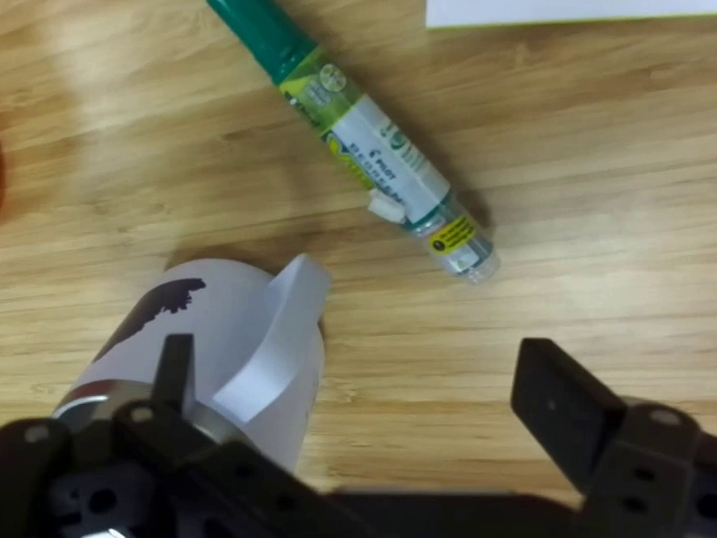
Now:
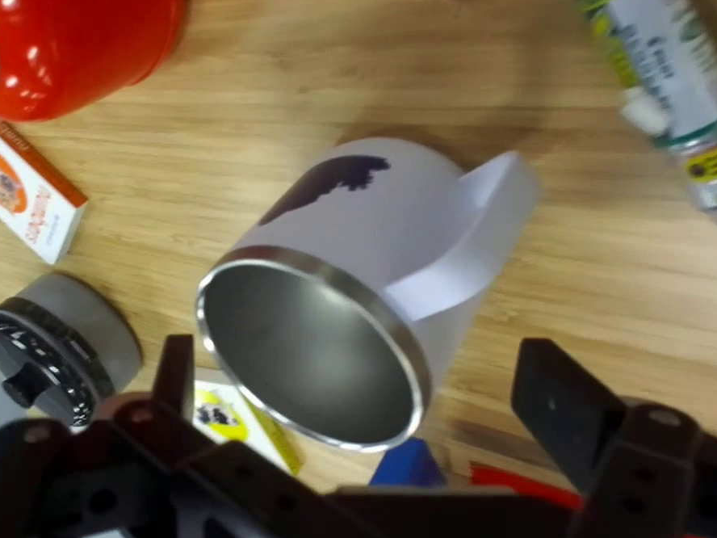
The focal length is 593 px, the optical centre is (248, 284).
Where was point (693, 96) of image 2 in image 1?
[415, 189]
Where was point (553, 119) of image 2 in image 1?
[330, 221]
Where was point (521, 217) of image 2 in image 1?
[316, 308]
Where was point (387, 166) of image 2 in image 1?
[203, 284]
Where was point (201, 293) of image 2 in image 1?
hidden
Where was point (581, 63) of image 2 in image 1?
[336, 175]
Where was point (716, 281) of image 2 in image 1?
[494, 329]
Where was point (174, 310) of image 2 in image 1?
hidden
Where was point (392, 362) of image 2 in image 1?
hidden
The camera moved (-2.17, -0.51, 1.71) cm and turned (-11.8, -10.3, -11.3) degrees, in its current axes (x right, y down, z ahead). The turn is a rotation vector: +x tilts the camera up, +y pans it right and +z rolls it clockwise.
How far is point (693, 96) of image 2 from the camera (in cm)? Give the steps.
Match in image 1: (415, 189)
Lens distortion: small
Corrected for the turn = (415, 189) rotated by (11.8, 10.3, 11.3) degrees = (581, 97)
Shift in x = 581 − 693 = -112 px
Pixels from centre = 581 − 248 = 333 px
Depth = (focal length × move right − pixels from centre × move ahead) / shift = (593 × (-2.17) − 333 × 1.71) / (-112) = (-1286.81 − 569.43) / (-112) = -1856.24 / (-112) = 16.6 cm
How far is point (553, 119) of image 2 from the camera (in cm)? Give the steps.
Match in image 1: (330, 221)
Lens distortion: small
Corrected for the turn = (330, 221) rotated by (11.8, 10.3, 11.3) degrees = (473, 118)
Shift in x = 473 − 553 = -80 px
Pixels from centre = 473 − 248 = 225 px
Depth = (focal length × move right − pixels from centre × move ahead) / shift = (593 × (-2.17) − 225 × 1.71) / (-80) = (-1286.81 − 384.75) / (-80) = -1671.56 / (-80) = 20.9 cm
